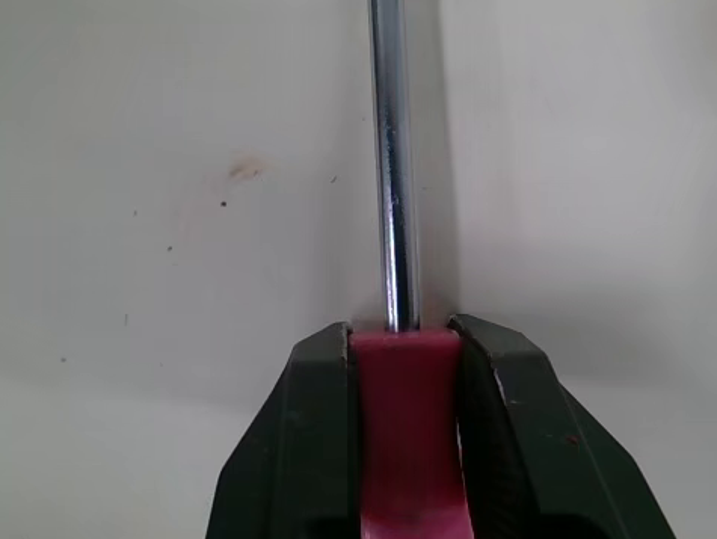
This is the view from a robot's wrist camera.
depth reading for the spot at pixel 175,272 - 4.3 inches
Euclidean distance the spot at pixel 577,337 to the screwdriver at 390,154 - 1.7 inches
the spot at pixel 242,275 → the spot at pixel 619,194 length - 2.6 inches
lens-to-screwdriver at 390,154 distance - 3.9 inches
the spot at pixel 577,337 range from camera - 3.9 inches
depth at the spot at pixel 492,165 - 3.9 inches
